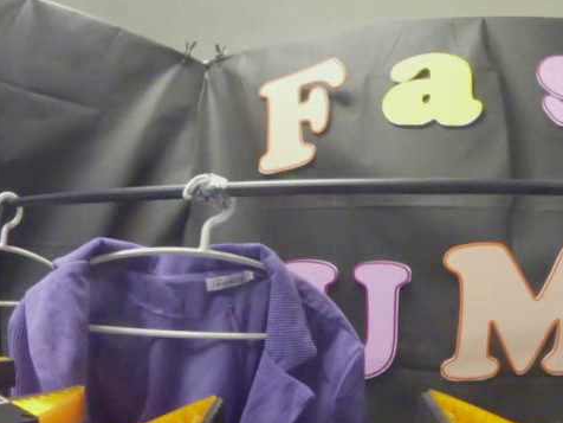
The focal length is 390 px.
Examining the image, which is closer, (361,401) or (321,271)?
(361,401)

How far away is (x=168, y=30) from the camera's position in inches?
48.80

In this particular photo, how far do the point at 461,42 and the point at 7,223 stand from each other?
1.14 m

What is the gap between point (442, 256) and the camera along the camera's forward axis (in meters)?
0.68

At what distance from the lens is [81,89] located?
879mm

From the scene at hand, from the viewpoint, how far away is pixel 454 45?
86.4 cm

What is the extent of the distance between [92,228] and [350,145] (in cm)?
65.2

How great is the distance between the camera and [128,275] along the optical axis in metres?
0.36

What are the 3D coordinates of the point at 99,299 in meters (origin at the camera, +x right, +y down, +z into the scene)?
(-0.183, 0.094, 0.337)

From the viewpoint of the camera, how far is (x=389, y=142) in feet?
2.78

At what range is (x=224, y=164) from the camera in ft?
3.56

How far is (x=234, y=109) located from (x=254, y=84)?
0.375 ft

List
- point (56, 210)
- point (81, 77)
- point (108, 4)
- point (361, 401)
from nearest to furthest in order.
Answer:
point (361, 401) → point (56, 210) → point (81, 77) → point (108, 4)

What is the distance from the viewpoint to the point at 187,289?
380 mm

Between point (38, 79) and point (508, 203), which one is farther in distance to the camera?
point (38, 79)

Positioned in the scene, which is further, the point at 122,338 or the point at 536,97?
the point at 536,97

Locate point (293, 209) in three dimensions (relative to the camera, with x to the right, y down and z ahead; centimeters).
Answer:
(2.9, -0.7, 90.1)

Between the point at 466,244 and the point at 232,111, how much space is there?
832 mm

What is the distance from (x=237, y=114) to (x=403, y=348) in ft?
2.92

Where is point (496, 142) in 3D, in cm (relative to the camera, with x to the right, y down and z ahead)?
(46.1, -18.1, 71.8)

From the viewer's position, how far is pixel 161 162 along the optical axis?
3.399 feet

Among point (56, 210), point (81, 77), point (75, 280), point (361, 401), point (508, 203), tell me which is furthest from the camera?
point (81, 77)

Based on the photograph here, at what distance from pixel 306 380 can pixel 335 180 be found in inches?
10.32
